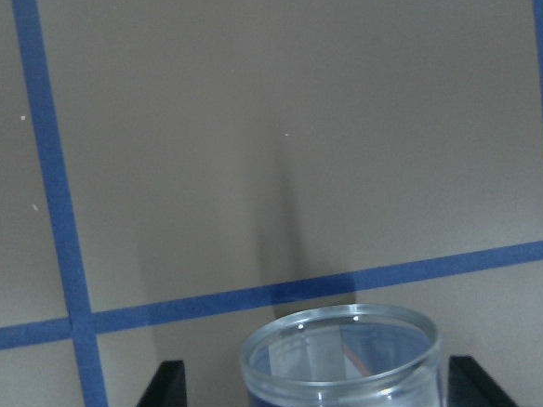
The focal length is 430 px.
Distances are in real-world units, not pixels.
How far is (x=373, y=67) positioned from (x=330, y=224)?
78 millimetres

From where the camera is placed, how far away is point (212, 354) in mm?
203

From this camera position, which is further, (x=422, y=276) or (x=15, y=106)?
(x=422, y=276)

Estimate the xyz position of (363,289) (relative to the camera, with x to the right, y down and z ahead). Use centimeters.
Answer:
(4.5, 4.2, 21.0)

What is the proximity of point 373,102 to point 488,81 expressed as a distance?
0.200 ft

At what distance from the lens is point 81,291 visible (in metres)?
0.196

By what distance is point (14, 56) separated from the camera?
19.0 centimetres

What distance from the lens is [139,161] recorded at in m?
0.197

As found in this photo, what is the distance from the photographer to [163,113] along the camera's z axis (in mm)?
198

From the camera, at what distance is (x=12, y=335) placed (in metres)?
0.193

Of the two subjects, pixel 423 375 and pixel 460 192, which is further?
pixel 460 192

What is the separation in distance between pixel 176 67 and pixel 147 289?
102 mm

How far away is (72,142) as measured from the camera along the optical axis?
7.63 inches

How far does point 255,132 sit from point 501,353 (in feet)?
0.556

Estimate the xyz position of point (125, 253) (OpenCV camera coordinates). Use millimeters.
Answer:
(-67, 23, 197)

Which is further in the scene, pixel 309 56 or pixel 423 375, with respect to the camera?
pixel 309 56

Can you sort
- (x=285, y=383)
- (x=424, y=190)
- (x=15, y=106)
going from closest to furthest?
1. (x=285, y=383)
2. (x=15, y=106)
3. (x=424, y=190)

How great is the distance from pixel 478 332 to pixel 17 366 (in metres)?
0.221

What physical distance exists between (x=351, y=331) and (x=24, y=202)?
0.523 feet

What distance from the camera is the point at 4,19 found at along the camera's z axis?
0.622 feet

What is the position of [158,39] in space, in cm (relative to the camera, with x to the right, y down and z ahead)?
(-5.1, -7.4, 19.7)

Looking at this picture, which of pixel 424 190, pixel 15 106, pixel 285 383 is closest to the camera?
pixel 285 383

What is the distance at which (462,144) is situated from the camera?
0.702 feet
